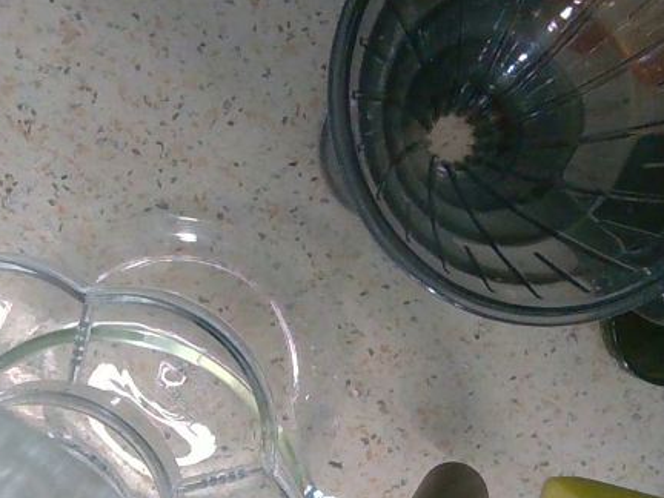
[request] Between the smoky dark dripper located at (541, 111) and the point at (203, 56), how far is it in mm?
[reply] 114 millimeters.
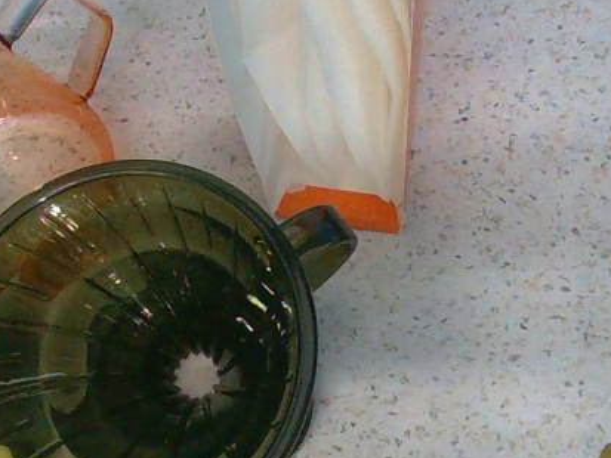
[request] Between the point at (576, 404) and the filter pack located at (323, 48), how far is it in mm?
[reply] 155 millimeters.
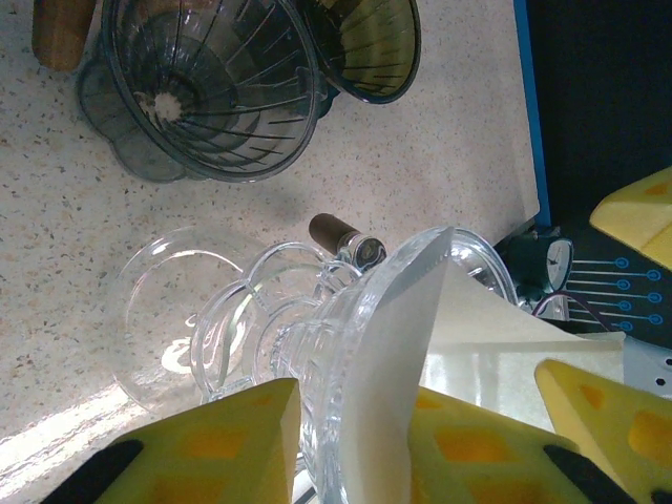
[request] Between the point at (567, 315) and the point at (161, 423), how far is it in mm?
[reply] 780 millimeters.
